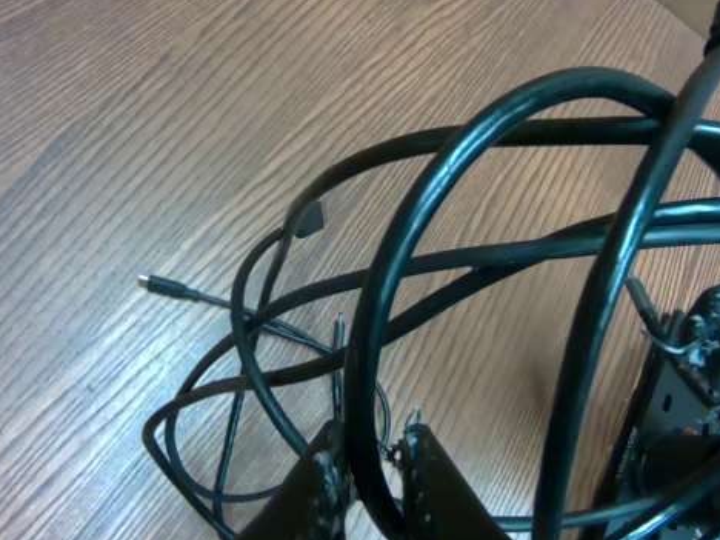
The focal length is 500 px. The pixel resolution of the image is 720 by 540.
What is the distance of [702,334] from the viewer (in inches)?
3.95

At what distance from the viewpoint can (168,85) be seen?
1.330ft

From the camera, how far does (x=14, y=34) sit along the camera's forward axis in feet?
1.269

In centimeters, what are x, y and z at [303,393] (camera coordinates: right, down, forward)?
(-3.9, 8.7, 35.4)

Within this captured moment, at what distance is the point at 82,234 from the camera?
1.153 feet

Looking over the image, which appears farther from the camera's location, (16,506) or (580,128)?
(16,506)

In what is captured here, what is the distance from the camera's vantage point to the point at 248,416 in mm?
340

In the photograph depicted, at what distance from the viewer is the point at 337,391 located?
1.176 ft

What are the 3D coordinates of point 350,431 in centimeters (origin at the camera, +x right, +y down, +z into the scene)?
(-0.2, 2.9, 9.0)

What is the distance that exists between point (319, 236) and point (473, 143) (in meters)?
0.315

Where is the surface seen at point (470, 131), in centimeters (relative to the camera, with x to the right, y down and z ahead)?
(1.9, -2.4, 8.6)

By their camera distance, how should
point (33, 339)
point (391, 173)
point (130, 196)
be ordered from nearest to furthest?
point (33, 339) < point (130, 196) < point (391, 173)

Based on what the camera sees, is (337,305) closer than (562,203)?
Yes

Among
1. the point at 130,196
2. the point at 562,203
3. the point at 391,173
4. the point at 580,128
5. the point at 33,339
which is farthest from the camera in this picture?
the point at 562,203

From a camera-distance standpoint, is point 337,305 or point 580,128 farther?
point 337,305

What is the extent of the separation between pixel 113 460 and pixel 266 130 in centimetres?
26.5

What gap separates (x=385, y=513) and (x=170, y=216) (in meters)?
0.324

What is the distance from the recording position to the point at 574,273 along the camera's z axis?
0.447 meters

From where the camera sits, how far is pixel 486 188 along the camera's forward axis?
0.453m

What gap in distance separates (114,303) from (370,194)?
20.8cm

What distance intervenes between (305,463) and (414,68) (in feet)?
1.525

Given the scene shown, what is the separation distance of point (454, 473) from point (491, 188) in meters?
0.411

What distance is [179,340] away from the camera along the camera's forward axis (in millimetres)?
345
